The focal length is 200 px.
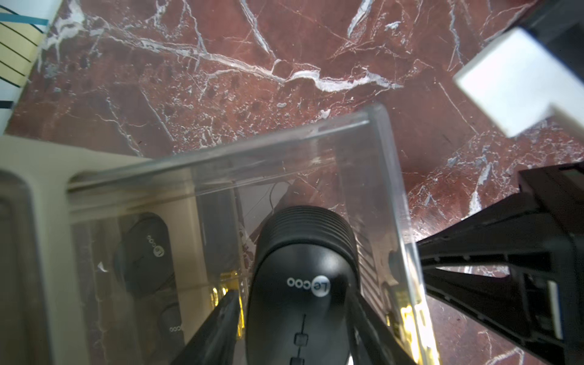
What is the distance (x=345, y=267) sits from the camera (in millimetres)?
98

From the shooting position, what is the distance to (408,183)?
20.5 centimetres

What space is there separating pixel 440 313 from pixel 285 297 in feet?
0.65

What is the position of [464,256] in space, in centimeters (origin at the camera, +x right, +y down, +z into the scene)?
(8.8, 3.6, 10.4)

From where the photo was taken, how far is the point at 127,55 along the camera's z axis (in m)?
0.23

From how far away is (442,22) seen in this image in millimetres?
203

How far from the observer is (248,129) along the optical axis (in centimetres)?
22.1

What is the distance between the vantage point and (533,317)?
0.312 ft

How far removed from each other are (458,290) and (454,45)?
21.2 centimetres

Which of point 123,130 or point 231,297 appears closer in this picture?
point 231,297

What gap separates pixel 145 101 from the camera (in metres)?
0.23

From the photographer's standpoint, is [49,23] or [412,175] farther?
[49,23]

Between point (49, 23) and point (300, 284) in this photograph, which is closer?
point (300, 284)

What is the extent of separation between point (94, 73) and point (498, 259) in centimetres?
38.8

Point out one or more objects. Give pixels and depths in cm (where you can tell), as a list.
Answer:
- clear plastic drawer (382, 176)
- black mouse (304, 262): 9.6 cm

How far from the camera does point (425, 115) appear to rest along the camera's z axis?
20.4cm

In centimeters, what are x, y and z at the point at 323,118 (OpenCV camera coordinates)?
(3.3, -6.1, 21.3)

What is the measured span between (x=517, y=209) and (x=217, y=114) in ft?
0.80
